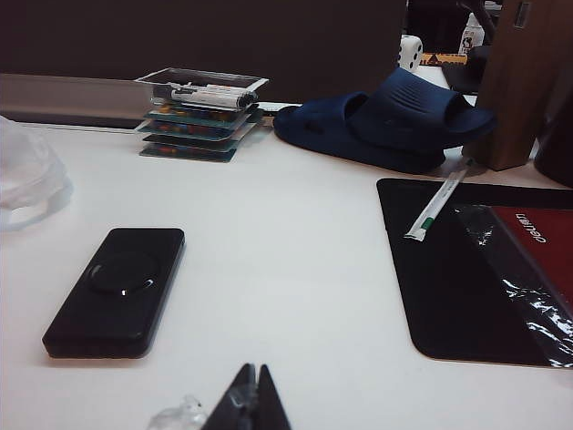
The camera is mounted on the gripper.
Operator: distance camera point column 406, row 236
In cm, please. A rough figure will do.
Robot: 42
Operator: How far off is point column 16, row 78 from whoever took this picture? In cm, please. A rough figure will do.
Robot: 75
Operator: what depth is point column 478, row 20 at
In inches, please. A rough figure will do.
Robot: 24
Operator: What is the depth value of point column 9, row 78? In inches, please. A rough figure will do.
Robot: 29
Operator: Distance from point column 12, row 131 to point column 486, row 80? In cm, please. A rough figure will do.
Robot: 58
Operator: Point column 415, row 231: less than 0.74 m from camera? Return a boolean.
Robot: True
